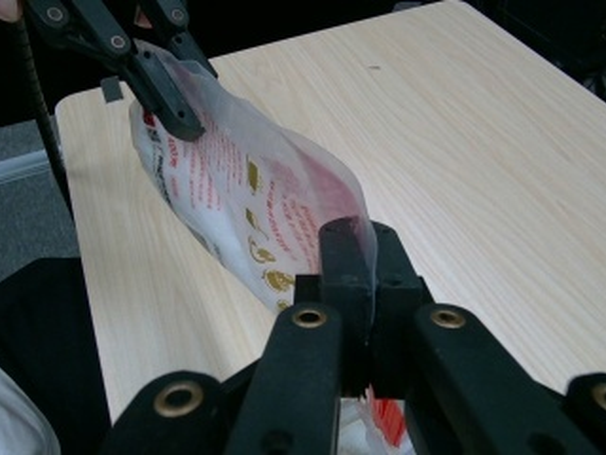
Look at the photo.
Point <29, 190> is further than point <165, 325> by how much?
Just about 89.8 centimeters.

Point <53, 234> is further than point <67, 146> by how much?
Just about 69.1 centimeters.

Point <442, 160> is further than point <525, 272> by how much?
Just about 7.8 centimeters.

